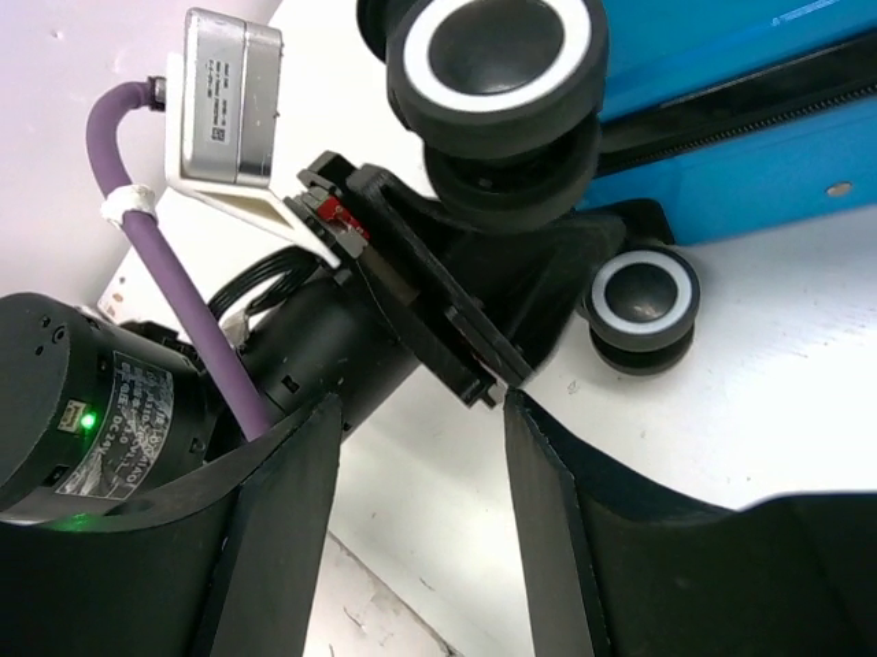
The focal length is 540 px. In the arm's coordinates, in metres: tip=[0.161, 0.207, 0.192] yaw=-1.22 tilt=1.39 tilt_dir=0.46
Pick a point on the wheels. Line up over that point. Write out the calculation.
Wheels: pixel (496, 56)
Spot straight below the gripper: (607, 502)
Offset right in the picture ≈ 0.046 m, after correcting for the viewing angle (in raw pixels, the point is left of the landing spot)
Offset up in the picture ≈ 0.070 m
Picture right, in the arm's axes = (cos(yaw), sin(yaw)) = (cos(-1.22), sin(-1.22)) = (0.344, -0.939)
Picture up, in the arm's axes = (-sin(yaw), cos(yaw)) = (0.939, 0.344)
Move = offset right × picture right + offset up × picture up = 0.046 × (0.344, -0.939) + 0.070 × (0.939, 0.344) = (0.082, -0.019) m
Target = tip + move = (0.161, 0.207) + (0.082, -0.019) = (0.243, 0.188) m
Length of the move = √(0.082² + (-0.019)²) = 0.084 m
Lined up to begin with (within 0.02 m)? 0.084 ≥ 0.02, so no
